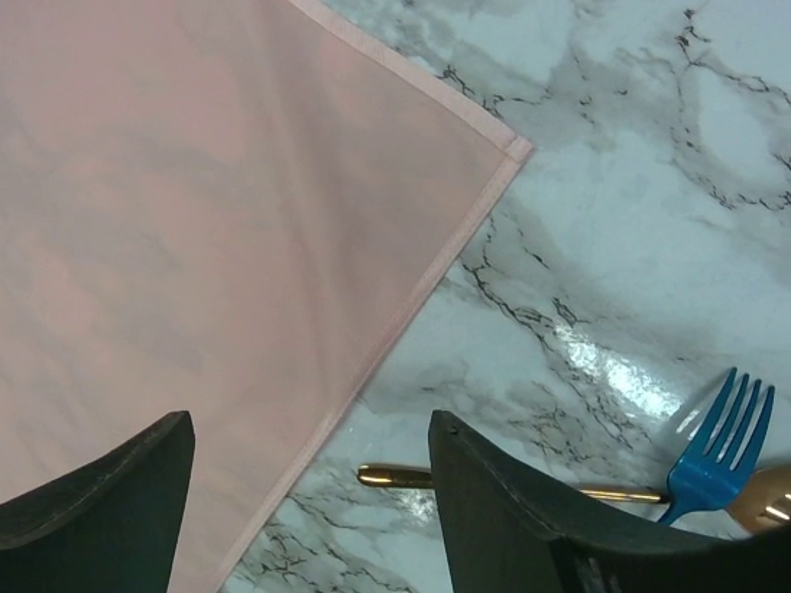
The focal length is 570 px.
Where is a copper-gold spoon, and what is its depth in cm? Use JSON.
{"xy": [759, 509], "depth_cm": 21.9}
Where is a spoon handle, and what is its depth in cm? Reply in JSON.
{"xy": [388, 476], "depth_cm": 27.3}
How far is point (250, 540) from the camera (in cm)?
30.2
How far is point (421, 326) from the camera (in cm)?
26.2
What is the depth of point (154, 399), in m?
0.309
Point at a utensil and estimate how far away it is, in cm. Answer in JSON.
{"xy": [709, 476], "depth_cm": 21.9}
